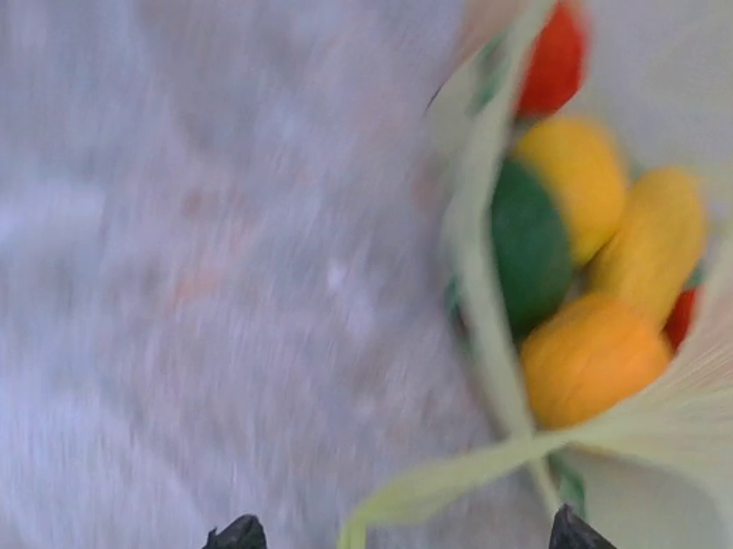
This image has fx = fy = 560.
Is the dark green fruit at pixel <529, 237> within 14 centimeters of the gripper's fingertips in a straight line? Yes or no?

no

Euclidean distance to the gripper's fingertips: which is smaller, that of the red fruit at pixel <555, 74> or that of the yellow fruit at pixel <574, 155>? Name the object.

the yellow fruit

